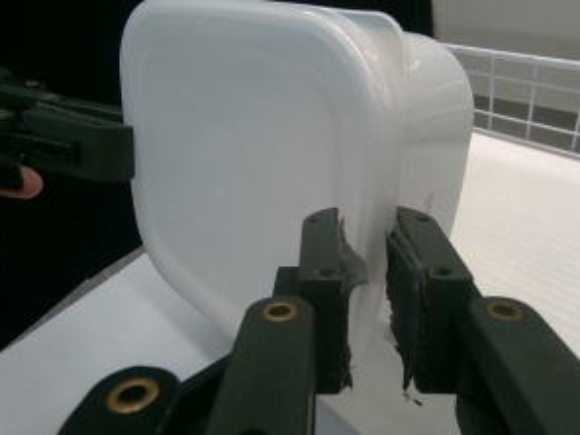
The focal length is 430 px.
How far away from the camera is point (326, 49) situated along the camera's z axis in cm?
9.9

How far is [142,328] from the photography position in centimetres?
48.5

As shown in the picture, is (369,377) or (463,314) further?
(369,377)

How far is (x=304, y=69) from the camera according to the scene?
0.357ft

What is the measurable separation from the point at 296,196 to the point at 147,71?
8.7 cm

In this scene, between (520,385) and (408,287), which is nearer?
(520,385)

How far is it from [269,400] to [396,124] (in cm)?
6.9

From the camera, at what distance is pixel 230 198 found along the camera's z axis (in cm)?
16.9

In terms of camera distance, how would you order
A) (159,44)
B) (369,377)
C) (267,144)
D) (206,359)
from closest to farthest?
(267,144)
(159,44)
(369,377)
(206,359)

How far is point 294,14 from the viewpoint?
0.107 m

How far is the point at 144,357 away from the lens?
454 mm

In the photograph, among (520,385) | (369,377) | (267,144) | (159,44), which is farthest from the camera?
(369,377)

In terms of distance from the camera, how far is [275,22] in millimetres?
112

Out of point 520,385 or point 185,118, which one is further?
point 185,118

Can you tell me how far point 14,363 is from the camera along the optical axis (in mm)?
493

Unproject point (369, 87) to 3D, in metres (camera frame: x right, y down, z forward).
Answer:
(0.018, -0.029, 0.095)

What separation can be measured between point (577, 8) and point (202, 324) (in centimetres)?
156.3

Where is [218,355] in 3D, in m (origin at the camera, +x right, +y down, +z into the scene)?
(-0.070, 0.138, 0.431)

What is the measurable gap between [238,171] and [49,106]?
0.272ft

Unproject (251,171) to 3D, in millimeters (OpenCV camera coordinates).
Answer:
(-13, -16, 153)

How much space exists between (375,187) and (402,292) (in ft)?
0.088

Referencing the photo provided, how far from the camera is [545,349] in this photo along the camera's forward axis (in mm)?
55

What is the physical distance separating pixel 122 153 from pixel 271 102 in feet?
0.281
